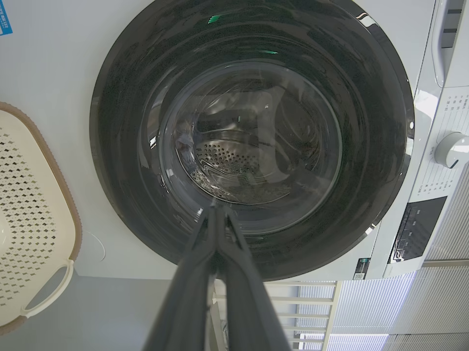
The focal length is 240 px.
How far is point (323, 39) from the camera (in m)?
0.272
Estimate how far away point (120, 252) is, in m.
0.508
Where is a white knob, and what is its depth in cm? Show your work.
Pixel: (454, 150)
Edges: (446, 167), (461, 134)
Size in the image = sqrt((461 - 446)^2 + (167 - 134)^2) = 36 px
True size ≈ 4.8 cm
Distance = focal length * true size / size in the image = 240 * 4.8 / 36 = 32.0 cm
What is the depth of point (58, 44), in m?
0.317
